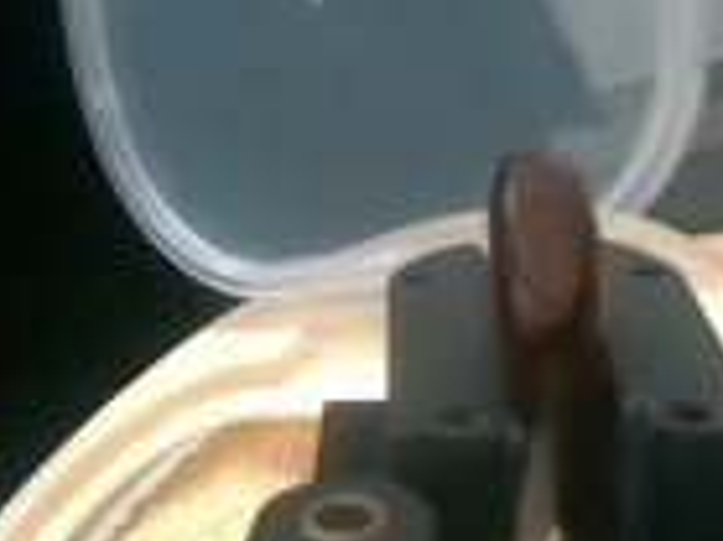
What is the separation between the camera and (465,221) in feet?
0.737

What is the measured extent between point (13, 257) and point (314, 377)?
1.149 meters

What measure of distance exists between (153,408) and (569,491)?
19.5cm

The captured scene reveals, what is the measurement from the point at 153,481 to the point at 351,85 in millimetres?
104

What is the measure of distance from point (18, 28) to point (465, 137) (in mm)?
1237

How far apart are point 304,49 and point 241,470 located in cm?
9.6

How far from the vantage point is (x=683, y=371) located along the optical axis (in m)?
0.084

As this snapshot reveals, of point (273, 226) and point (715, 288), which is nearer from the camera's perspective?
point (715, 288)

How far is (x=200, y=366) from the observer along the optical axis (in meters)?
0.273

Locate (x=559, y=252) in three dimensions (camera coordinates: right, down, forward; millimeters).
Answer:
(16, -1, 89)

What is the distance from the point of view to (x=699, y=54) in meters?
0.173

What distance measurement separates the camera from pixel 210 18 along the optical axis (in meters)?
0.254

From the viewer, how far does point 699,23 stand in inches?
6.73

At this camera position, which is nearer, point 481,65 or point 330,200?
point 481,65

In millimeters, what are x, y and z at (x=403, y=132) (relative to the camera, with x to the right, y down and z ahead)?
(9, -27, 225)

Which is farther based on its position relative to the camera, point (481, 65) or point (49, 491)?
point (49, 491)

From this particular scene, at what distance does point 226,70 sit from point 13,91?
1156 mm

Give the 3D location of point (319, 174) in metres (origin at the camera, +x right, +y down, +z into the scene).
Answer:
(-0.009, -0.021, 0.247)

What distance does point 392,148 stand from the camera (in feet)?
0.753

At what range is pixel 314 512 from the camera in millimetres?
72

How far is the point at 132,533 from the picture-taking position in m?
0.255
